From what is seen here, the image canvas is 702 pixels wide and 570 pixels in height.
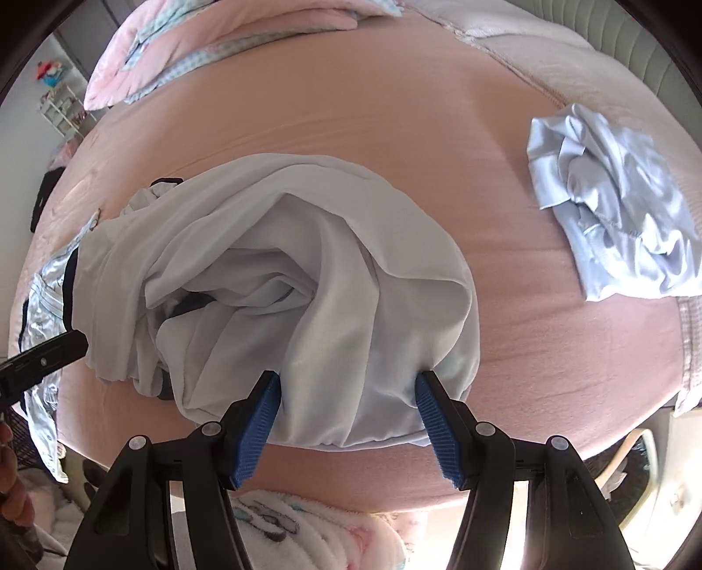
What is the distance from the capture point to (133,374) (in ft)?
0.474

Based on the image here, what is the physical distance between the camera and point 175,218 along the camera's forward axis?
12.1 cm

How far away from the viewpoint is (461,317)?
0.105m

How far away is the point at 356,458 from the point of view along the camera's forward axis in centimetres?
13.7

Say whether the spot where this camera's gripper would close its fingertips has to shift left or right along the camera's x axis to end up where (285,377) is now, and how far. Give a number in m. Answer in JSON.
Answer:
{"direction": "left", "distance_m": 0.026}

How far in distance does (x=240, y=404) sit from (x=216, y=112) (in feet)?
1.396

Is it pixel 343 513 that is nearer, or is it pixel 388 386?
pixel 388 386

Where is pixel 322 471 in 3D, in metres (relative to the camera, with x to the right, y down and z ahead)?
(-0.017, 0.098, 0.138)

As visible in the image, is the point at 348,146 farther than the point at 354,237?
Yes

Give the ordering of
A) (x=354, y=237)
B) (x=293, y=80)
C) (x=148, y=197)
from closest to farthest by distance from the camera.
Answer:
(x=354, y=237), (x=148, y=197), (x=293, y=80)

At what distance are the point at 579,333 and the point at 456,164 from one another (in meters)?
0.163

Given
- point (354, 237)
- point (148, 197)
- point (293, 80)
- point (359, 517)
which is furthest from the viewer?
point (293, 80)

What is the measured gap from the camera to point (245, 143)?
0.811 ft

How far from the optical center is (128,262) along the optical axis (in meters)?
0.126

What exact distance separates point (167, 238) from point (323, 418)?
122mm

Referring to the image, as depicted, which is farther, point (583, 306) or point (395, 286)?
point (583, 306)

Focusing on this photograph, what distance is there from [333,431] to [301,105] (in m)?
0.337

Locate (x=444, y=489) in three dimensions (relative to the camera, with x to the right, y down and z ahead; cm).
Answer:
(5.4, 10.7, 12.3)

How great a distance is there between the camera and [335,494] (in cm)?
13.3

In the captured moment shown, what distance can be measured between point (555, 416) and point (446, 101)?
0.317 m

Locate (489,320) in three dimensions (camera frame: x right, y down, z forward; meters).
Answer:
(0.083, 0.009, 0.148)

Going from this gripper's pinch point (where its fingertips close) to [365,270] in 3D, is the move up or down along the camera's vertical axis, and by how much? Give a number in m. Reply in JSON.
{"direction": "up", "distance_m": 0.050}

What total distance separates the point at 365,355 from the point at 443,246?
0.055 meters

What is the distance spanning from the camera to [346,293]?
101 millimetres

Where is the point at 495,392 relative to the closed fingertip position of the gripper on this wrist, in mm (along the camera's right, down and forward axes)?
(81, 13, 4)

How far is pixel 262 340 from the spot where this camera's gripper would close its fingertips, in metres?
0.049

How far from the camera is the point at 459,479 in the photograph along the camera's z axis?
5.9cm
